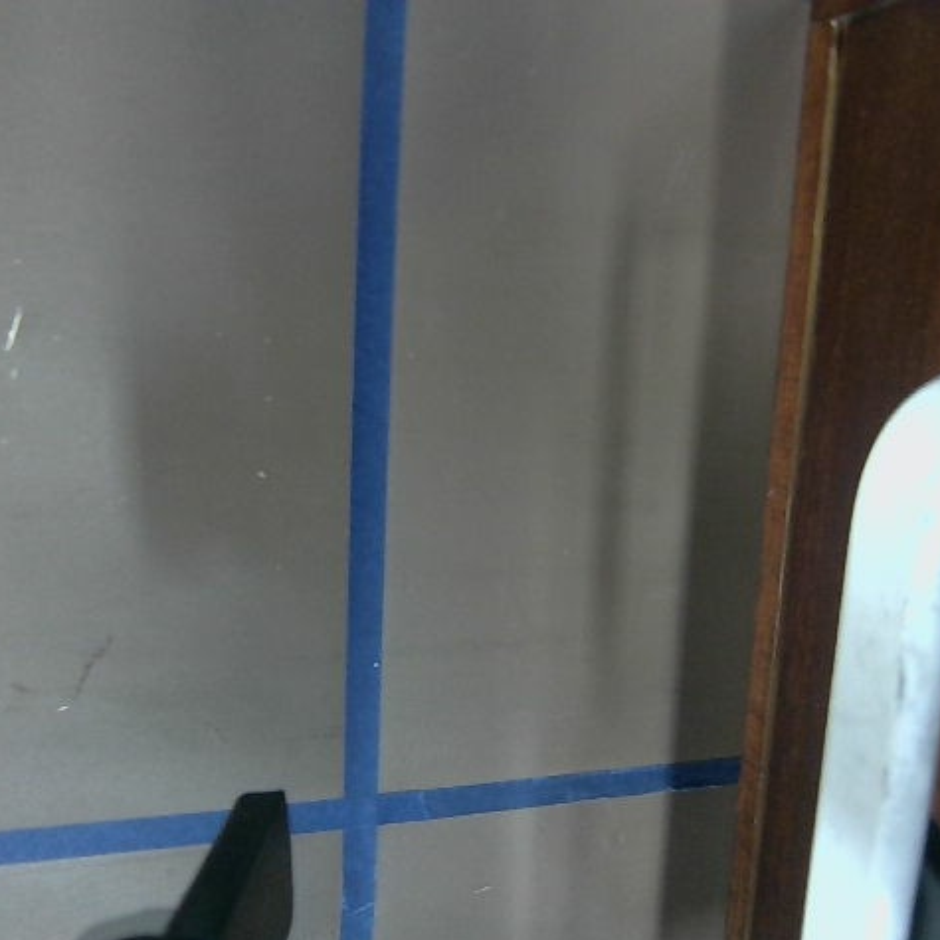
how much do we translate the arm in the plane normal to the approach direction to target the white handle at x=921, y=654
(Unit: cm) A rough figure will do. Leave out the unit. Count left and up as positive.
(-5, +4)
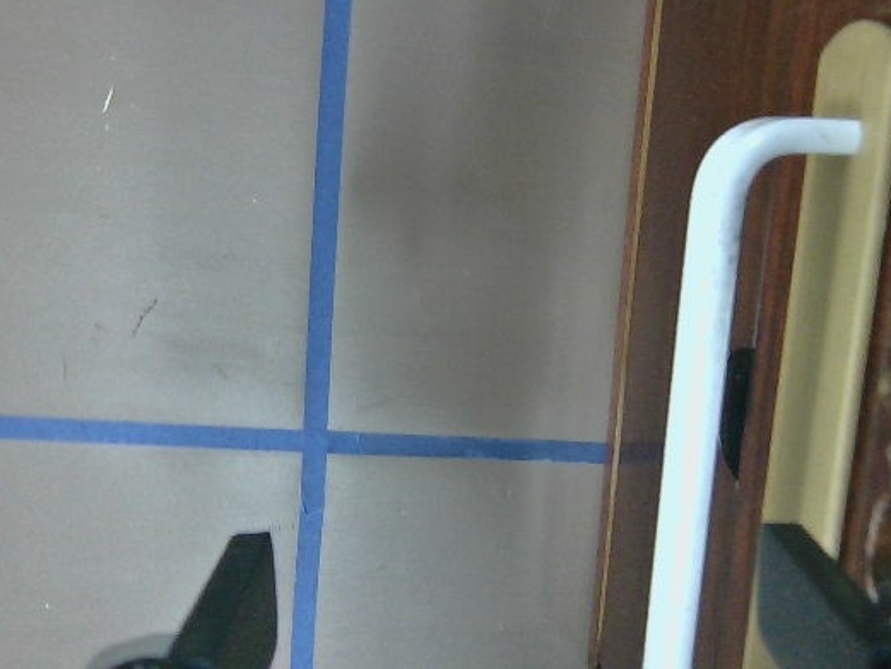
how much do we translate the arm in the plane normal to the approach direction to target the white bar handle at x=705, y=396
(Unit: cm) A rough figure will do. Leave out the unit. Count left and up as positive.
(-5, +2)
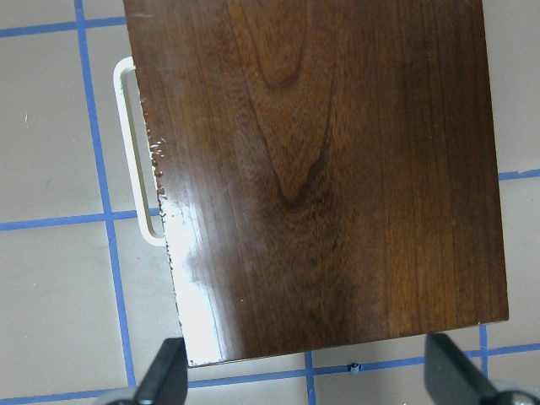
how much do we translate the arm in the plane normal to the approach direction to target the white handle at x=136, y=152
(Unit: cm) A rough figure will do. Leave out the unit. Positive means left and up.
(+14, +8)
